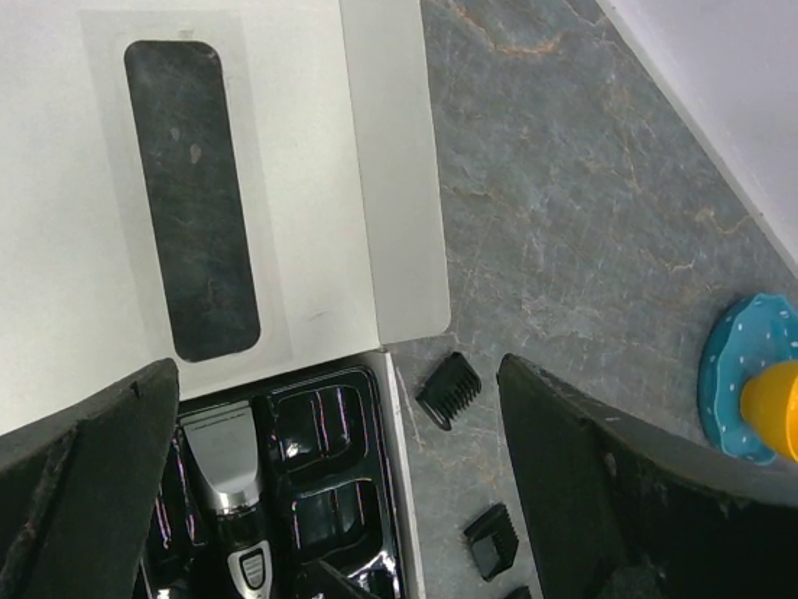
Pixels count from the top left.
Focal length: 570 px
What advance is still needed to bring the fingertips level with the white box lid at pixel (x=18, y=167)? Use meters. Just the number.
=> 0.114
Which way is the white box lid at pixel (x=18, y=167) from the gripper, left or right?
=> left
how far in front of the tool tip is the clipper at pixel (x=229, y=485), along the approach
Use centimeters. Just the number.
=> 3.6
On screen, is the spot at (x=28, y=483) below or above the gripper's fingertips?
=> below
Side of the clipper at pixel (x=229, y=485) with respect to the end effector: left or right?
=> left
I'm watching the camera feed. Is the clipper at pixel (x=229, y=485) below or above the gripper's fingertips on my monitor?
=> below
